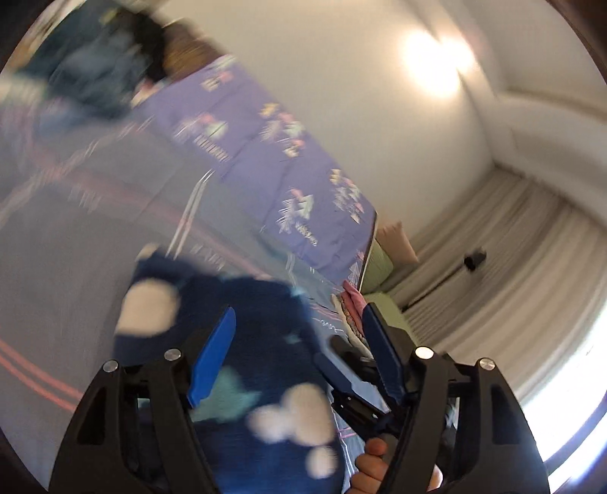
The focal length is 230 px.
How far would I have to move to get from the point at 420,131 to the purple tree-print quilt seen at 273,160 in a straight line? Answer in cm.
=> The distance separating the point at 420,131 and the purple tree-print quilt seen at 273,160 is roughly 119.2 cm.
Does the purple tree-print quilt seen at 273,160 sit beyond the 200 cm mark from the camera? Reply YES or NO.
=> NO
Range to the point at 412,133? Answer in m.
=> From the viewpoint of this photo, the point at 412,133 is 1.468 m away.
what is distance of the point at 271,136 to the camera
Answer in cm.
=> The z-distance from the camera to the point at 271,136 is 113.6 cm.
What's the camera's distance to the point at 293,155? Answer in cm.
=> The distance from the camera to the point at 293,155 is 121.8 cm.
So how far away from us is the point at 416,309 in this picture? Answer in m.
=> The distance between the lens and the point at 416,309 is 1.534 m.
